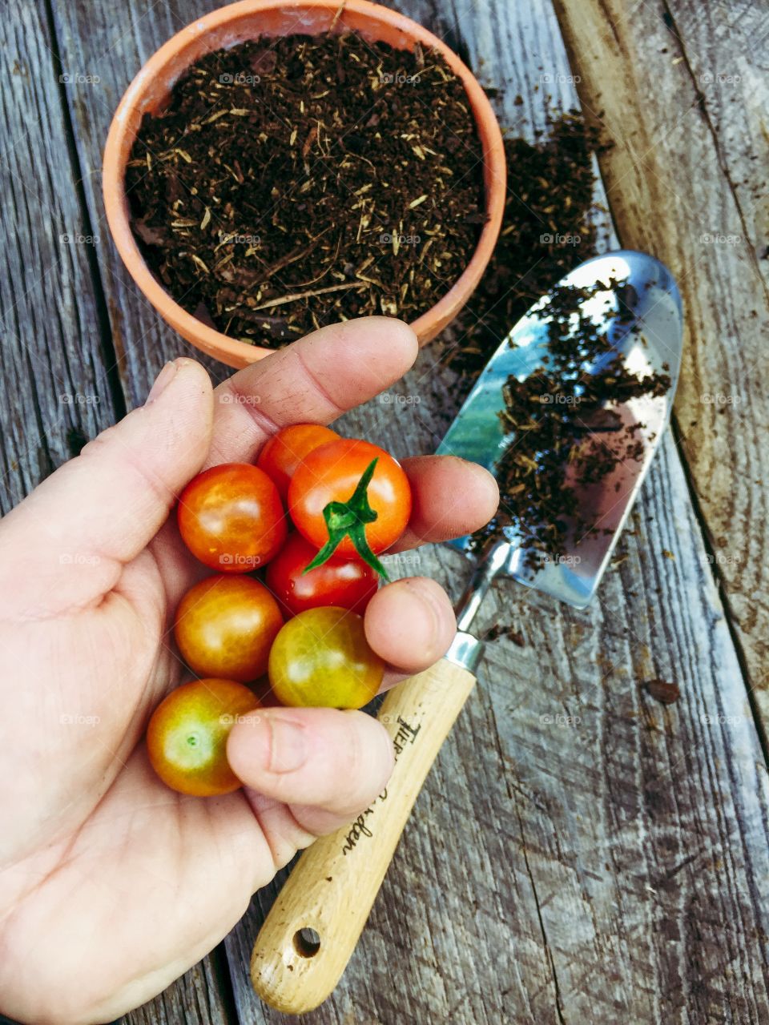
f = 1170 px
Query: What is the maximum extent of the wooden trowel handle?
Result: 4.4 inches
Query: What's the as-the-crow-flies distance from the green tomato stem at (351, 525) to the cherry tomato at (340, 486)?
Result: 0.6 inches
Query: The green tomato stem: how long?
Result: 1.1 inches
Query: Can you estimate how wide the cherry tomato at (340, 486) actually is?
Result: 1.2 inches
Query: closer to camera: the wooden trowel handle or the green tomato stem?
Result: the green tomato stem
